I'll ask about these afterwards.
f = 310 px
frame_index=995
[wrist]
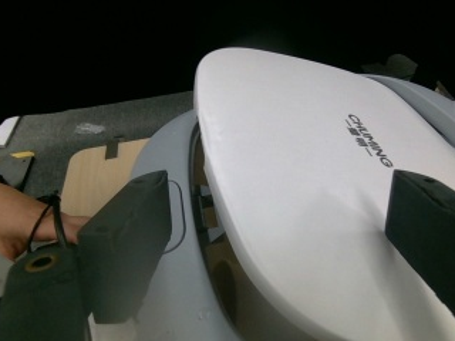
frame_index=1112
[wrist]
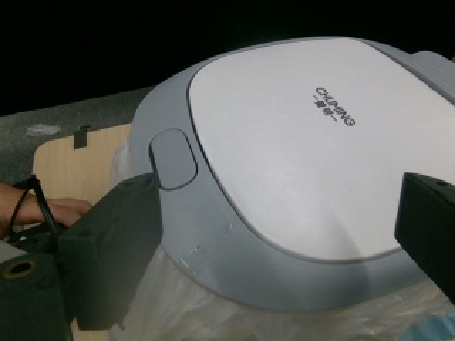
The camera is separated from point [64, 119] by 1.6 meters.
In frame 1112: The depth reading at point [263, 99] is 0.2 meters.
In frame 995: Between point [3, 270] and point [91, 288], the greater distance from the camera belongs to point [3, 270].
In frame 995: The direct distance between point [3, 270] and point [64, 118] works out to 1.7 meters.
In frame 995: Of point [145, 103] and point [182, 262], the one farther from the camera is point [145, 103].
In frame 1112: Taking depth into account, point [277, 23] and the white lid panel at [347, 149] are 1.3 meters apart.
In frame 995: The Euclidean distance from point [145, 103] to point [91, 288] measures 1.8 meters.
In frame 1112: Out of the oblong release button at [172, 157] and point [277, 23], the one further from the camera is point [277, 23].
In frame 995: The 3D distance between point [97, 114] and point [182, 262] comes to 1.8 meters.
